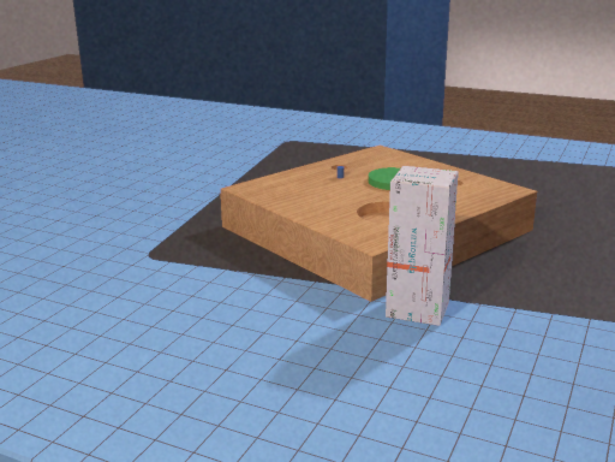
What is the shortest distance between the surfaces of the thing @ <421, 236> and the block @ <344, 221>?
5 mm.
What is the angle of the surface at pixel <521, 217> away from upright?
0°.
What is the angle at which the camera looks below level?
23°.
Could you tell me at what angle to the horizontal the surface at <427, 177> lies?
0°.
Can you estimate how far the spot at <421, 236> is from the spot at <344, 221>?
104 mm.
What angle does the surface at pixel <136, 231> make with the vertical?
90°.
